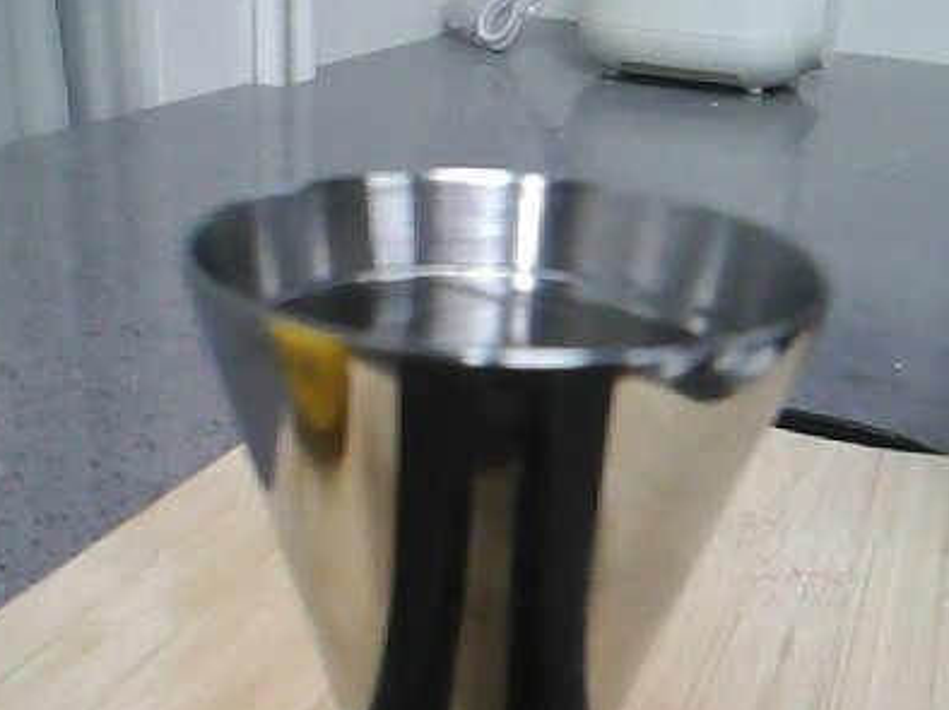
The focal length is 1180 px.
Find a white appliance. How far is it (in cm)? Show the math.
Position in the image: (726, 18)
Edges: (579, 20), (824, 20)
Span in pixels = 824 - 579 = 245 px
Real span ~ 19.5 cm
Distance = focal length * real span / span in pixels = 1180 * 19.5 / 245 = 93.9 cm
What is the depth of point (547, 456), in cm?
6.7
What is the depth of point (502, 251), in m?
0.11
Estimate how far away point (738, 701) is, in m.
0.23
